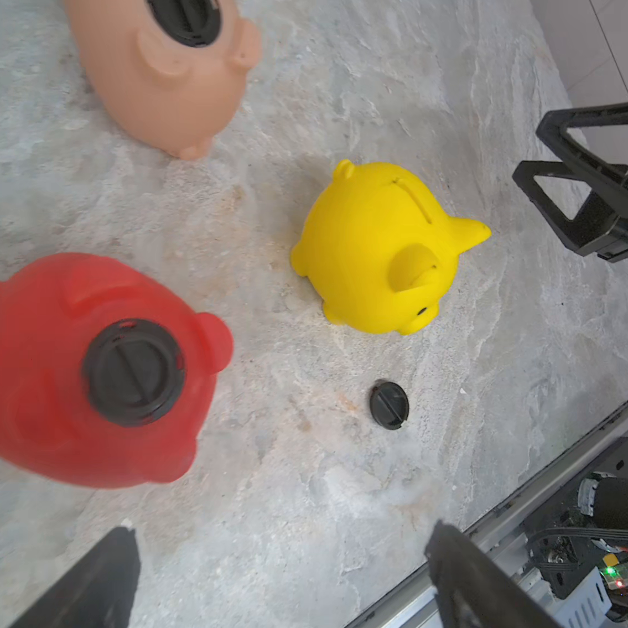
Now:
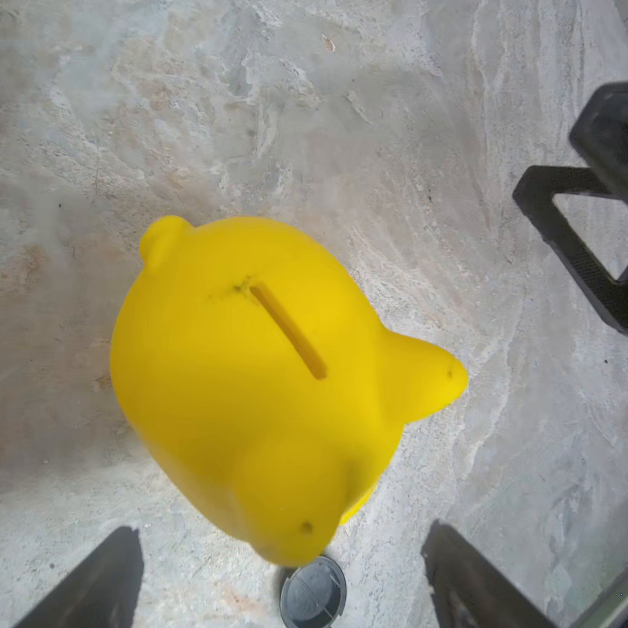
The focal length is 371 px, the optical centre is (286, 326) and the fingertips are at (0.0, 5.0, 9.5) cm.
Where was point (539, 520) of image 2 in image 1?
[522, 395]
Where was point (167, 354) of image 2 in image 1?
[361, 209]
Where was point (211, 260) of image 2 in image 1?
[375, 174]
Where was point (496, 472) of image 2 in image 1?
[494, 360]
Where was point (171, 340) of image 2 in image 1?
[363, 203]
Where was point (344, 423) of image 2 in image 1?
[434, 252]
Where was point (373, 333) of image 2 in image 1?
[445, 216]
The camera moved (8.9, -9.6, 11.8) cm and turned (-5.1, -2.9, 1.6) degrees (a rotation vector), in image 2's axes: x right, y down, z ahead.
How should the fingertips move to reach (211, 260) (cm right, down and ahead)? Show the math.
In image 1: (375, 174)
Lens distortion: small
Without the rotation = (375, 174) rotated by (5.1, 2.9, -1.6) degrees = (394, 129)
Disparity in x = 394 - 211 = 183 px
Pixels from centre = 394 - 286 = 108 px
Depth = (focal length * move right - pixels from centre * move ahead) / disparity = (371 * 8.9 - 108 * 11.8) / 183 = (3301.9 - 1274.4) / 183 = 2027.5 / 183 = 11.1 cm
Right of the camera = (x - centre x) * depth / focal length = (211 - 286) * 11.1 / 371 = -2.2 cm
Down from the camera = (y - centre y) * depth / focal length = (260 - 326) * 11.1 / 371 = -2.0 cm
Offset = (right, down, depth) - fingertips = (-2.2, -2.0, 11.1) - (0.0, 5.0, 9.5) = (-2.2, -7.0, 1.6) cm
Would the fingertips close on that exact spot? no
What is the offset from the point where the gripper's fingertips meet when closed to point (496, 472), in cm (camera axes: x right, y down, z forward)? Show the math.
In image 1: (494, 360)
Lens distortion: small
Without the rotation = (494, 360) rotated by (5.1, 2.9, -1.6) degrees = (519, 321)
Disparity in y = 321 - 472 = -151 px
Pixels from centre = 321 - 326 = -5 px
Depth = (focal length * move down - pixels from centre * move ahead) / disparity = (371 * (-9.6) - (-5) * 11.8) / (-151) = (-3561.6 - (-59)) / (-151) = -3502.6 / (-151) = 23.2 cm
Right of the camera: about 13.1 cm
Down from the camera: about 8.5 cm
Offset = (right, down, depth) - fingertips = (13.1, 8.5, 23.2) - (0.0, 5.0, 9.5) = (13.1, 3.5, 13.7) cm
Would the fingertips close on that exact spot? no
